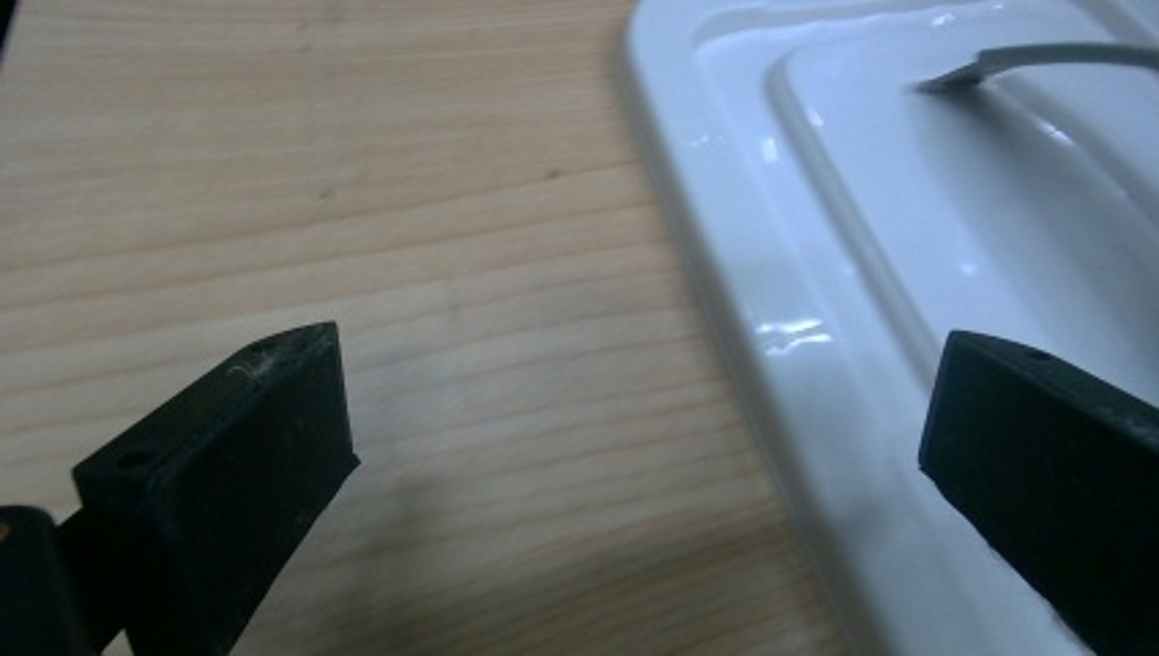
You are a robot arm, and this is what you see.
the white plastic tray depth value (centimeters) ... 14.6
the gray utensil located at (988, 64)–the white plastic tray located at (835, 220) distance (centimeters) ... 6.9
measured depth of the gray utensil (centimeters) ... 16.2
